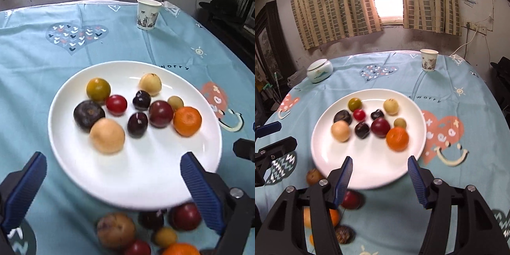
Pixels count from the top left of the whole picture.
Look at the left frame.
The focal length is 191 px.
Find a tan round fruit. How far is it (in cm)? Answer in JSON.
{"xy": [106, 136], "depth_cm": 23.7}
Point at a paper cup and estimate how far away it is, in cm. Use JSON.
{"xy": [148, 14], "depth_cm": 49.2}
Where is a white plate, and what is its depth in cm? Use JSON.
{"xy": [144, 184], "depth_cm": 22.6}
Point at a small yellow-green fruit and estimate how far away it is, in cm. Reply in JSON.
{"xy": [175, 102], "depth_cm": 29.8}
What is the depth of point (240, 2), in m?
1.081
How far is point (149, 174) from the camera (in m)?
0.237
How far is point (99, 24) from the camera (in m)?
0.515
